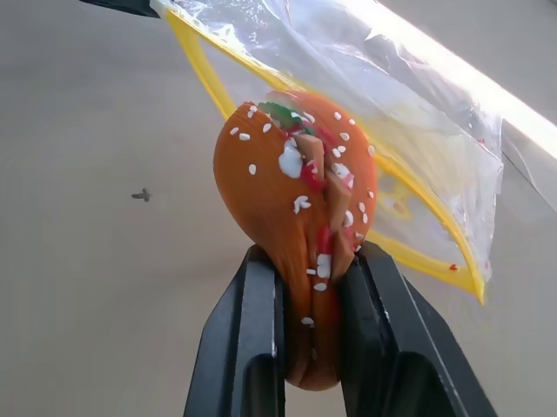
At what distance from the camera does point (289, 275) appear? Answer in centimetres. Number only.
6.8
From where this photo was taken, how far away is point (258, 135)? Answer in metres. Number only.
0.075
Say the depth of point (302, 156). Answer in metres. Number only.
0.071
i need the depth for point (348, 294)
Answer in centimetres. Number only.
6.5
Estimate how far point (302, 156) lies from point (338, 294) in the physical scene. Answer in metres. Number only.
0.029
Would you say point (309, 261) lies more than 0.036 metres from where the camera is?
yes
